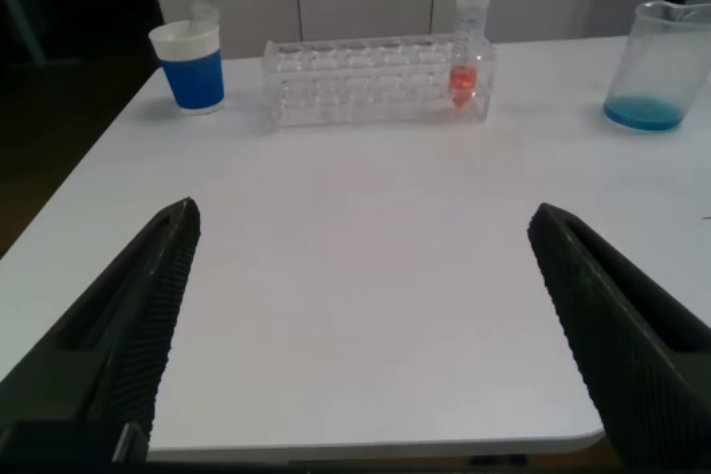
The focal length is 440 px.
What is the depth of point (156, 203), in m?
0.389
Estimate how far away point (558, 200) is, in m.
0.358
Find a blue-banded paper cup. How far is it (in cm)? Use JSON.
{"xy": [187, 43], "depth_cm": 46.4}
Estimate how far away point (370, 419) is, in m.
0.226
